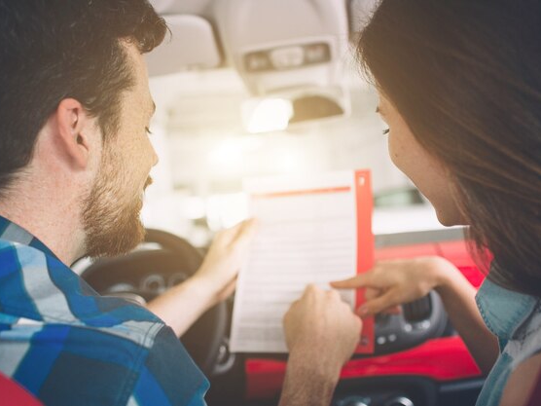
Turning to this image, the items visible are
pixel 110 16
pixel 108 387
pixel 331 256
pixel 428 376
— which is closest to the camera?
pixel 108 387

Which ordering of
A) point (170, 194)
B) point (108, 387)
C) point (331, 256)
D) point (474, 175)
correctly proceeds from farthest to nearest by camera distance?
point (170, 194) → point (331, 256) → point (474, 175) → point (108, 387)

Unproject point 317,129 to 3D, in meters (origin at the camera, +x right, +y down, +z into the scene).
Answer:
(0.71, -1.11, 6.85)

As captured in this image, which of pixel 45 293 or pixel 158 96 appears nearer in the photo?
pixel 45 293

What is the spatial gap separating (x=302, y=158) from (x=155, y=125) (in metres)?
3.61

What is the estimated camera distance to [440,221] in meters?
0.66

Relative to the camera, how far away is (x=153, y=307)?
3.22ft

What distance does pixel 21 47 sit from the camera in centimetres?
59

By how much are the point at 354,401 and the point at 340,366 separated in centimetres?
34

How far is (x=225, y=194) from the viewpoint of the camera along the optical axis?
21.4 feet

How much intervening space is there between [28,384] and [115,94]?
0.42 meters

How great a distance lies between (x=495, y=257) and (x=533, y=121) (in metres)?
0.16

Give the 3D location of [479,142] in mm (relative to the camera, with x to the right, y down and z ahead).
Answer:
(235, -68, 513)

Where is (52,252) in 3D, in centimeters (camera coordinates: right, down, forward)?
(-27, 6, 57)

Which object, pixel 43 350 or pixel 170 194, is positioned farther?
pixel 170 194

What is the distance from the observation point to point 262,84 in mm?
1532

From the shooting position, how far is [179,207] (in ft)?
11.4

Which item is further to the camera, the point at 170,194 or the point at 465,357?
the point at 170,194

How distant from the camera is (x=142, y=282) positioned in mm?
1234

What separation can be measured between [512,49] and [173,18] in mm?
942

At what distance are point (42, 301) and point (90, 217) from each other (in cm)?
23

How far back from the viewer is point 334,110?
175 cm

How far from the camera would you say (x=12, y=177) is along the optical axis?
0.59 meters
